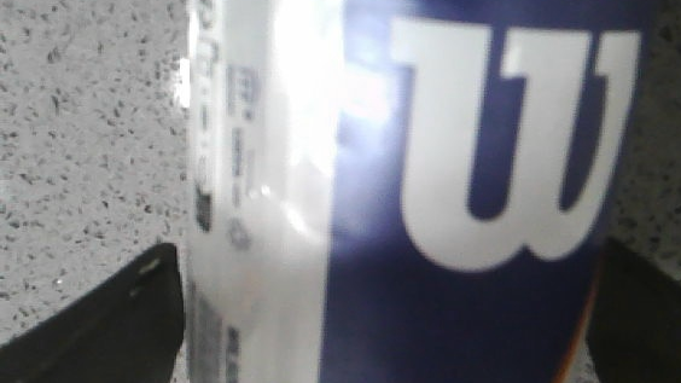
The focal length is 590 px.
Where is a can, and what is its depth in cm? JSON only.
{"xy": [419, 21], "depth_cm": 6.7}
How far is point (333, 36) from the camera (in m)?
0.07
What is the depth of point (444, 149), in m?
0.07
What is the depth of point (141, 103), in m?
0.16
